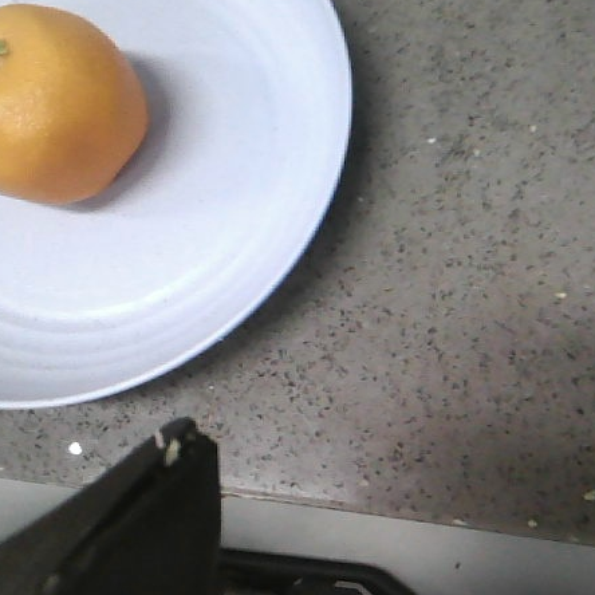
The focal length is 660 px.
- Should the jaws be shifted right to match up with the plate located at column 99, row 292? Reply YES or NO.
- NO
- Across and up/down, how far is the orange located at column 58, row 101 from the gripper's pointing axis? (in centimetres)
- Shift 11.8 cm left and 4.9 cm up.
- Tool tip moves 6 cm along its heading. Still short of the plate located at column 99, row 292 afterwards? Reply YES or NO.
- YES
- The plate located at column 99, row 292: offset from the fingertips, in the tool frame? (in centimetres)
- Shift 12.2 cm left, 2.7 cm down and 14.7 cm forward.
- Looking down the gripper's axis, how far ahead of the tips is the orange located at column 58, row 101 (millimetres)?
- Around 134 mm forward.
